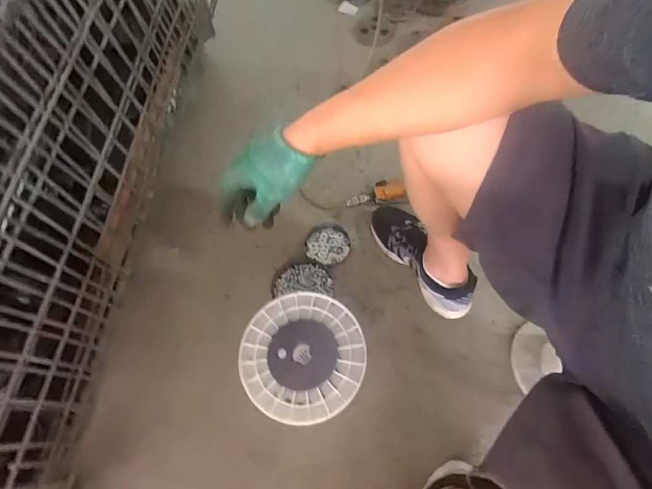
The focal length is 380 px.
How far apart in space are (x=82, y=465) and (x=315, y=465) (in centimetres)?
44.4

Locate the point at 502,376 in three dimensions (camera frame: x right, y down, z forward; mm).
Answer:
(350, 261, 762)

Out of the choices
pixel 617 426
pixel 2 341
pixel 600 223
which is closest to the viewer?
pixel 617 426

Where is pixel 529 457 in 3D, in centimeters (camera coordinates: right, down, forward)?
(19.6, 20.6, 37.0)

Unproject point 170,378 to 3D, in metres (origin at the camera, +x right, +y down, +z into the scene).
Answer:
(-0.322, 0.277, 0.793)

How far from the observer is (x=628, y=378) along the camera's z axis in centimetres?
29.6

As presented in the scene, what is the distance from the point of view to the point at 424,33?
45.41 inches

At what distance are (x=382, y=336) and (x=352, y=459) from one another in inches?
9.32

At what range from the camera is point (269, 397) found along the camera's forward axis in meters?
0.568

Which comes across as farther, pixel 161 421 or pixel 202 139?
pixel 202 139

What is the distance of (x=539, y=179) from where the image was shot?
0.421m

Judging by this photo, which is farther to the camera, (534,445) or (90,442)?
(90,442)

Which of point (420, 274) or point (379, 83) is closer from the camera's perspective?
point (379, 83)

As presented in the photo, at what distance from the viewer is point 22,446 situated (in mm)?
482

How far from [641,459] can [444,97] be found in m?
0.371

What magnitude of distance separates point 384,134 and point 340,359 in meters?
0.338

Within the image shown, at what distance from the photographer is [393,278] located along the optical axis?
85.2cm

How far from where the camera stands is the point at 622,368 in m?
0.303

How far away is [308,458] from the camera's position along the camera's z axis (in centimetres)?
71.7

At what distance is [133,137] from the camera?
2.359 ft

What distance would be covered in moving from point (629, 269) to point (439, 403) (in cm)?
55.8

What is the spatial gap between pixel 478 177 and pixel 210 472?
2.338 feet

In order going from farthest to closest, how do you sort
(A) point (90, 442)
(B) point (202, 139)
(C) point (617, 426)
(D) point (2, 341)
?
(B) point (202, 139) > (A) point (90, 442) > (D) point (2, 341) > (C) point (617, 426)
